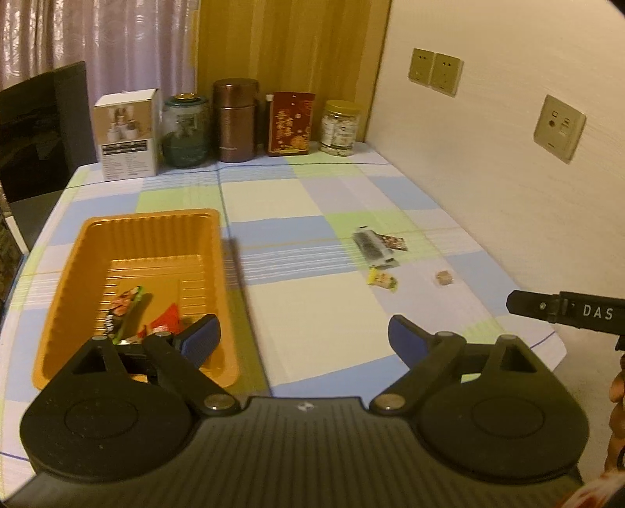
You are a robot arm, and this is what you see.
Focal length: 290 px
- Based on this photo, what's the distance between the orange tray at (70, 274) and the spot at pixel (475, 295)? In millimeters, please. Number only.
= 588
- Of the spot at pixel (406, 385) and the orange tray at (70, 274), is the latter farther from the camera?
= yes
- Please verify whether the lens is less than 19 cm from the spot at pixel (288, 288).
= no
